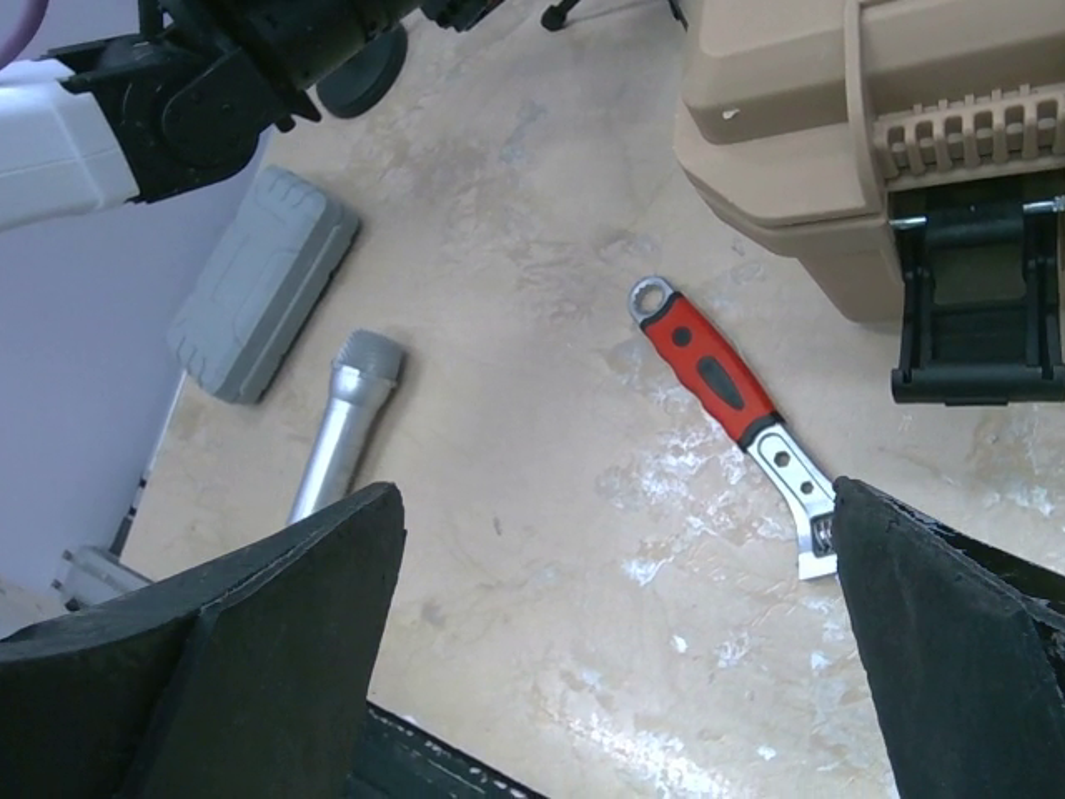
Question: I need to know which of the grey case at (285, 242) and the wrench at (696, 350) is farther from the camera.
Answer: The grey case

Question: wondering how long the grey case at (285, 242) is
Answer: 0.197 m

Question: Find the distance between the grey case at (285, 242) and the wrench at (696, 350).
Answer: 0.390 m

